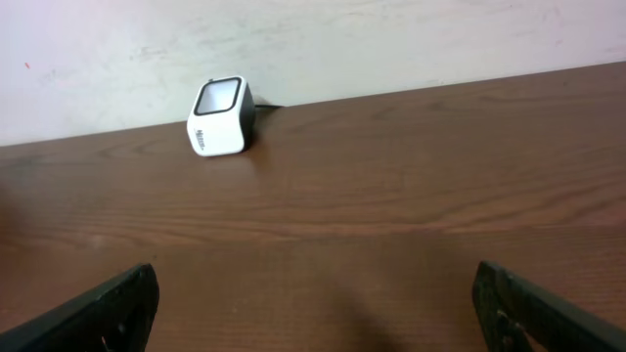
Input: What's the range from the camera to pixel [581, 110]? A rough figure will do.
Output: 42 centimeters
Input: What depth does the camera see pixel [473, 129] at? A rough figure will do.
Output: 43 centimeters
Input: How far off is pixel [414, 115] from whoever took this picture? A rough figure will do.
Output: 50 centimeters
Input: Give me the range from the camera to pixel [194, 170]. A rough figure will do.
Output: 49 centimeters
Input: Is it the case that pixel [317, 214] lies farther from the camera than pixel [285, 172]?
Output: No
